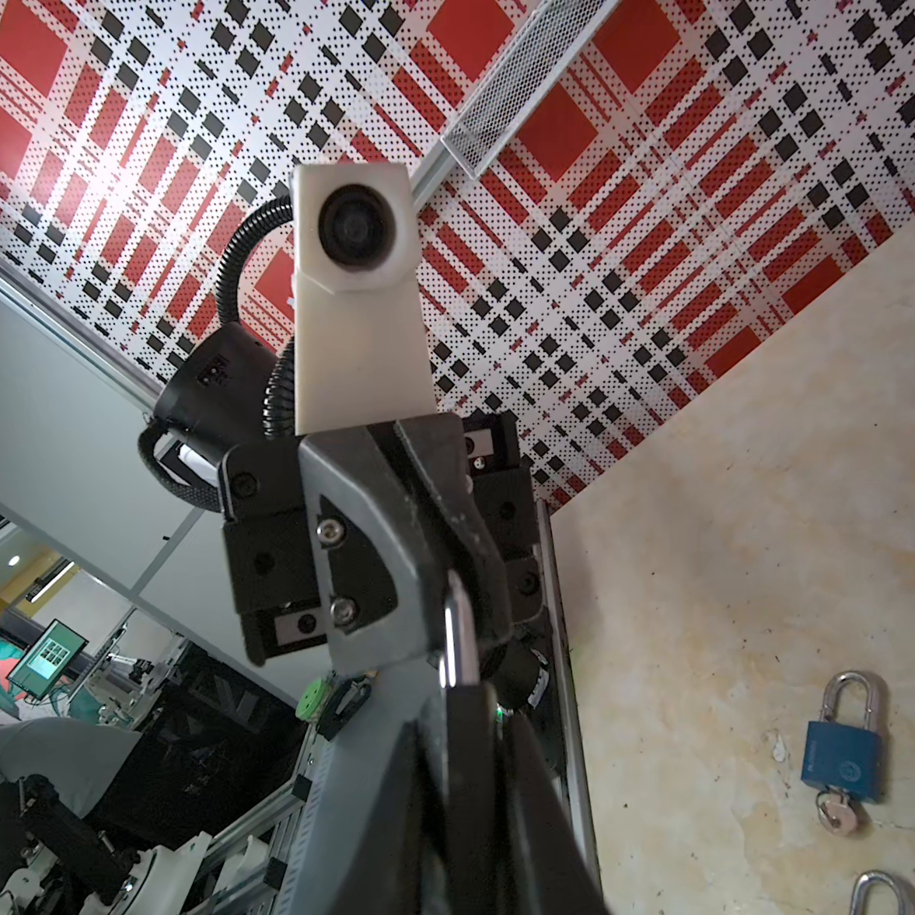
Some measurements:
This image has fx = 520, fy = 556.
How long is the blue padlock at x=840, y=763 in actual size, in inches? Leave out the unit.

3

